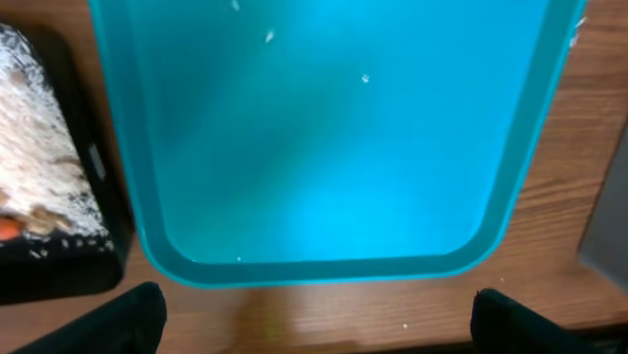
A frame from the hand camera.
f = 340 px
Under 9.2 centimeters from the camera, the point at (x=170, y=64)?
no

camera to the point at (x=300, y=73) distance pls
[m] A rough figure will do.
0.23 meters

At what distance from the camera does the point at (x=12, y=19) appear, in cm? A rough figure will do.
21 centimeters

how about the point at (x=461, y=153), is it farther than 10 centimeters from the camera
yes

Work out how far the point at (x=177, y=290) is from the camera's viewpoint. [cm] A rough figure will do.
31 centimeters

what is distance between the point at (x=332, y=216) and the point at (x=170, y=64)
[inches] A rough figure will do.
6 inches

